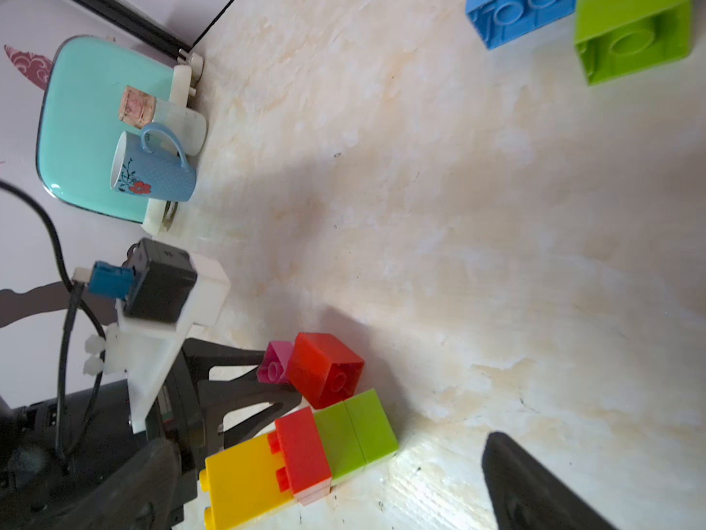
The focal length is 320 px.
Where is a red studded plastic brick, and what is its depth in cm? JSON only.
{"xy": [326, 367], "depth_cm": 20.3}
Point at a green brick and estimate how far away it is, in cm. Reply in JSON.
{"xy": [364, 409], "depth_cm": 18.3}
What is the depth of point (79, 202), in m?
0.507
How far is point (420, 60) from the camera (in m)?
0.225
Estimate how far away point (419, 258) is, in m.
0.202
